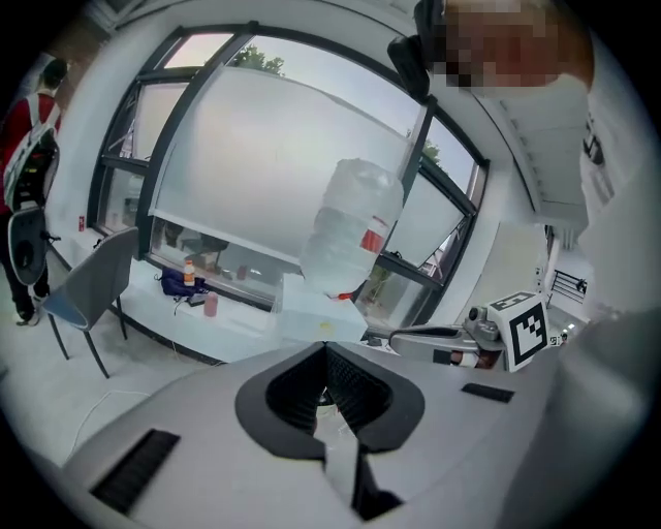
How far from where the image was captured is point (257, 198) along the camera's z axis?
912 mm

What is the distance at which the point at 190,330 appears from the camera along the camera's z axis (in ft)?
2.289

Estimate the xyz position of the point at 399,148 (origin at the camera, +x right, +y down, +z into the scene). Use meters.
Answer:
(0.536, -0.872, 0.951)

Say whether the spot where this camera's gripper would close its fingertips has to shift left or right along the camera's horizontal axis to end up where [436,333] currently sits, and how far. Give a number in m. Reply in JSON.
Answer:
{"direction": "right", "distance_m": 0.144}

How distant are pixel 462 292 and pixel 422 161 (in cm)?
115.7

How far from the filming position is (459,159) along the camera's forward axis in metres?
1.086

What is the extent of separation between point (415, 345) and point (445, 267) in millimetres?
1596

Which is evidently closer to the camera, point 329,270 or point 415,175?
point 329,270

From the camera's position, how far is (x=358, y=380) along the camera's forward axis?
67 mm

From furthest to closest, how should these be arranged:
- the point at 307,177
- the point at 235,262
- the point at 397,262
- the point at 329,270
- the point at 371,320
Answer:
the point at 371,320, the point at 397,262, the point at 235,262, the point at 307,177, the point at 329,270

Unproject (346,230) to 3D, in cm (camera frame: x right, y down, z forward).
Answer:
(5.3, -9.3, 42.8)

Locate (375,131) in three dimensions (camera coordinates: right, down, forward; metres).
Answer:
(0.343, -0.954, 0.896)

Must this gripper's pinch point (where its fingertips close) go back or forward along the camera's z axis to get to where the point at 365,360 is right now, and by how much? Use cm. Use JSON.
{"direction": "back", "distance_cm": 3.4}

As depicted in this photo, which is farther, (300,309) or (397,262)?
(397,262)

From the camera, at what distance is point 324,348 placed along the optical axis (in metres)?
0.102

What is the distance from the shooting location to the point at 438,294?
1.334 metres

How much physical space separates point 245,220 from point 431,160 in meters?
1.443

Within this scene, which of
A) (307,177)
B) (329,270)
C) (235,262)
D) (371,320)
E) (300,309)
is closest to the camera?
(300,309)

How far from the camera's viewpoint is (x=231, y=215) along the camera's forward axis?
2.980 feet

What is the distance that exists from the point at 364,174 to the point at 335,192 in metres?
0.102

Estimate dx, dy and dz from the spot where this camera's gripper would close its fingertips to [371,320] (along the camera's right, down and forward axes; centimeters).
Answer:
(42.7, 51.4, 136.5)

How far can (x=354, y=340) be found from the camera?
19.76 inches

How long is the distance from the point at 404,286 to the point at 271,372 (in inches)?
62.86

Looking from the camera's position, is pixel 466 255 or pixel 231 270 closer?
pixel 231 270

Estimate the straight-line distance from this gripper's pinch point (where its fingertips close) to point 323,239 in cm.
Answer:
36.5

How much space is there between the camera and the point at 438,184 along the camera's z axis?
3.444ft

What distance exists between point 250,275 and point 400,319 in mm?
1543
